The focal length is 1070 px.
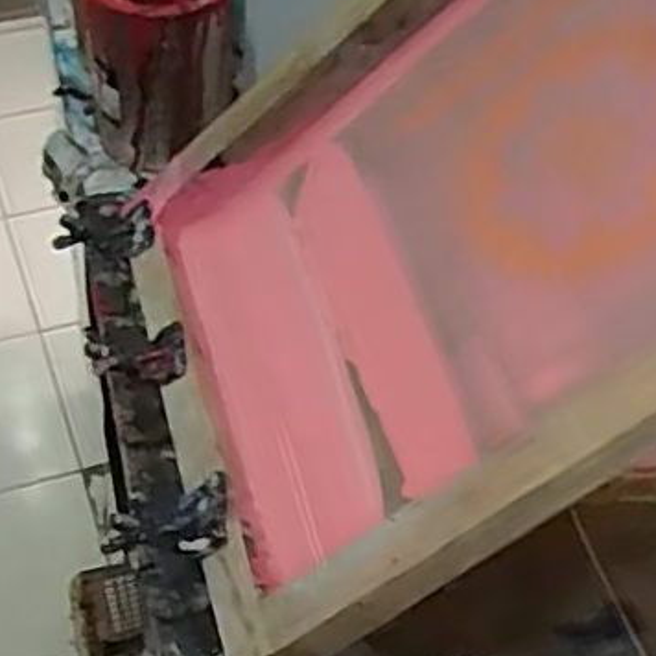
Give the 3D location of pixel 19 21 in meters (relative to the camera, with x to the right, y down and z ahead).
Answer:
(-0.682, -0.677, 2.379)

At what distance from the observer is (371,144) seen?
2.323 ft

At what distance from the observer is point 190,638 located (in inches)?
23.44

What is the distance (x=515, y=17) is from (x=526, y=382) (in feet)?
0.862

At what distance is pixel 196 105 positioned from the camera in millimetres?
832

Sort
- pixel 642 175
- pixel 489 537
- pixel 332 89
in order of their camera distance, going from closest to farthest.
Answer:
pixel 489 537 → pixel 642 175 → pixel 332 89

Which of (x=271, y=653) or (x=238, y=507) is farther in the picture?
(x=238, y=507)

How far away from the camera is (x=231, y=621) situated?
1.792 ft

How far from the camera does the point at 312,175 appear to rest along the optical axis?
0.711 meters

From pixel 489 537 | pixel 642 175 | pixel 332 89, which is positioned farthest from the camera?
pixel 332 89

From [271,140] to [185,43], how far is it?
12.3 centimetres

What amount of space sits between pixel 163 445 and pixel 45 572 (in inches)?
36.42

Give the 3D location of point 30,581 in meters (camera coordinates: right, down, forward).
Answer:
(-0.421, 0.358, 1.505)

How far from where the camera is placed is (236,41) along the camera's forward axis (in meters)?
0.853

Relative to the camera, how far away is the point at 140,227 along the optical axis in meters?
0.720

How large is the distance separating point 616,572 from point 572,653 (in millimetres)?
76

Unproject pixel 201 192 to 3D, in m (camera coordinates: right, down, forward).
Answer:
(-0.087, -0.093, 0.738)

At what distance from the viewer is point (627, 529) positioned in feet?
2.145

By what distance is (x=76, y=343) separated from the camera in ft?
5.917

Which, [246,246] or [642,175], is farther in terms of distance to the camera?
[246,246]

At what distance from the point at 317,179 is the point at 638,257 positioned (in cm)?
24.1

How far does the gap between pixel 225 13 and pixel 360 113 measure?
0.189 metres
